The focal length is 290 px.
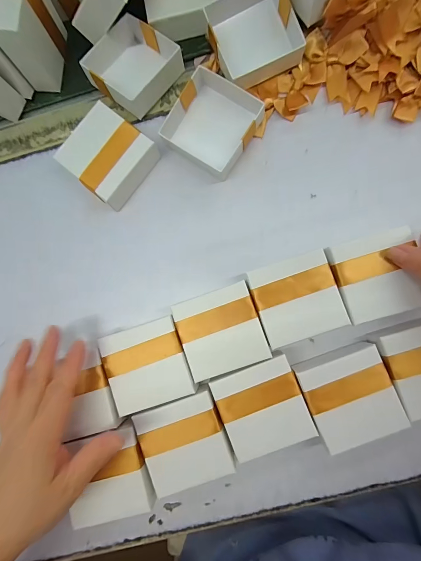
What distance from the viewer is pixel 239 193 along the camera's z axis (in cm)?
28.4

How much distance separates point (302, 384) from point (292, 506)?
116 mm

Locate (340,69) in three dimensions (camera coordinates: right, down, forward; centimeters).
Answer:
(12.2, -19.9, 27.6)

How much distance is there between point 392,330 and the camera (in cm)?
25.4

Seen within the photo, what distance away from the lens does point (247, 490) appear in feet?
0.871

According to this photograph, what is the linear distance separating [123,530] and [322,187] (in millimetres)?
374

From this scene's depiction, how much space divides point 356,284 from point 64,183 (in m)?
0.292

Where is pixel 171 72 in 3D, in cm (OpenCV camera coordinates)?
(-3.8, -20.2, 28.4)

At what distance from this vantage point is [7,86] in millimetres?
287

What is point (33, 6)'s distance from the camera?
0.848ft

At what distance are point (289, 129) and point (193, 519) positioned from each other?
378 mm

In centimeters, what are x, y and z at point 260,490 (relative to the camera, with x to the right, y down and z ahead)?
(4.5, 19.0, 26.5)

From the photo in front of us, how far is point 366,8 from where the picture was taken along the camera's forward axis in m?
0.238

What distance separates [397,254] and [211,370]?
17.9cm

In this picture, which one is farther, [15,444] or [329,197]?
[329,197]

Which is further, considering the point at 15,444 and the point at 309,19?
the point at 309,19

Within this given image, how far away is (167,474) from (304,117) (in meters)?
0.350

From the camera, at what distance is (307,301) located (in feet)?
0.817

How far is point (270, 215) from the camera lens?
0.281 metres

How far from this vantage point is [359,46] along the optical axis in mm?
265

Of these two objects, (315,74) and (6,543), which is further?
(315,74)
